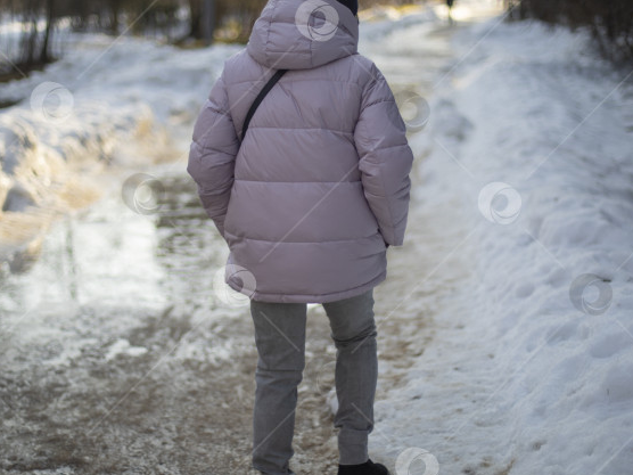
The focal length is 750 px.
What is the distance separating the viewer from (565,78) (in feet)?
47.1

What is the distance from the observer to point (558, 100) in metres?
11.0

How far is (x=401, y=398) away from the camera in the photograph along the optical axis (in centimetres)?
382

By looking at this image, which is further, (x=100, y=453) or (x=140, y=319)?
(x=140, y=319)

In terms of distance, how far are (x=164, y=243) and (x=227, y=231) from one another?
3.59 m

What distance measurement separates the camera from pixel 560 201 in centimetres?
580

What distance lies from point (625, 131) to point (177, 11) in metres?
26.7

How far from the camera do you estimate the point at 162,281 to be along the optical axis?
5.41 metres

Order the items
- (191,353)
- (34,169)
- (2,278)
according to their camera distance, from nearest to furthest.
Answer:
(191,353) < (2,278) < (34,169)

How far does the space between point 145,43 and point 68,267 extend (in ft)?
63.8

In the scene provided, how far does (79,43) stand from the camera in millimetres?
24058

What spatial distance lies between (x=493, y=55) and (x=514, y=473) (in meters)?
17.5

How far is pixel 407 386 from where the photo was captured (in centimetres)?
393

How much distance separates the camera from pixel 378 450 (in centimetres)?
336

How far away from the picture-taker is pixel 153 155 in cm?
965

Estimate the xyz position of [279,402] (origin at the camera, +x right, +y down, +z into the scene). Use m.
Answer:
(-0.14, 0.61, 2.79)

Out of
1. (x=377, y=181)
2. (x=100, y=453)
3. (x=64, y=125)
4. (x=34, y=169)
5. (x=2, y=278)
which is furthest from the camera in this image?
(x=64, y=125)

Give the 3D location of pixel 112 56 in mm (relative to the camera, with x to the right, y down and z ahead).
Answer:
(-5406, -4789, 19559)

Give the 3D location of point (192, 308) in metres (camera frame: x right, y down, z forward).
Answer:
(-0.82, 0.47, 4.97)

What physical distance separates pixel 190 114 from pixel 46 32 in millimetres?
8656

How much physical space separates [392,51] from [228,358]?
2040 centimetres

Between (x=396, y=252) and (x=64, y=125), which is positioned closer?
(x=396, y=252)

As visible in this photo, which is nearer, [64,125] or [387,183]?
[387,183]
